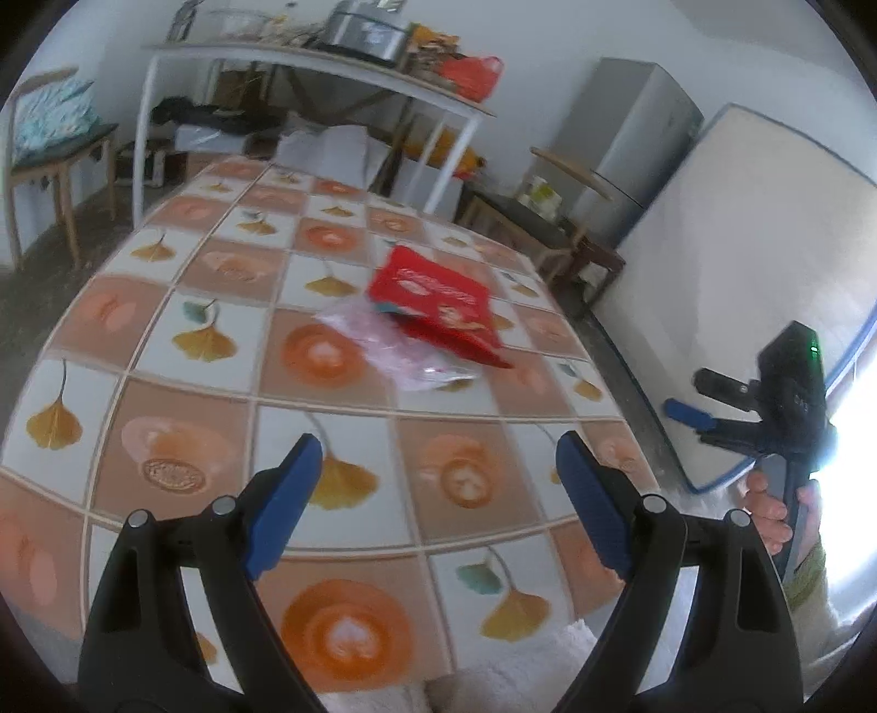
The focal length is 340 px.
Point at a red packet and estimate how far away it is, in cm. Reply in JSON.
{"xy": [437, 305], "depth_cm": 34.6}
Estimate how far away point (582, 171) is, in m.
1.270
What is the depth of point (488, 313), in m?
0.400
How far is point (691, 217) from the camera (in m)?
1.390
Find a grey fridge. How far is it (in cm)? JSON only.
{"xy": [631, 124], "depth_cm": 139.6}
